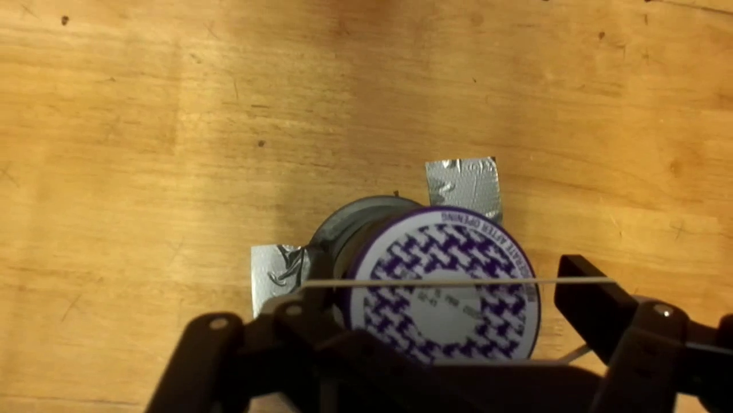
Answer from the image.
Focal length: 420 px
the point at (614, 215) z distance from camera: 292 millimetres
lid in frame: 1
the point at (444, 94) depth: 287 millimetres
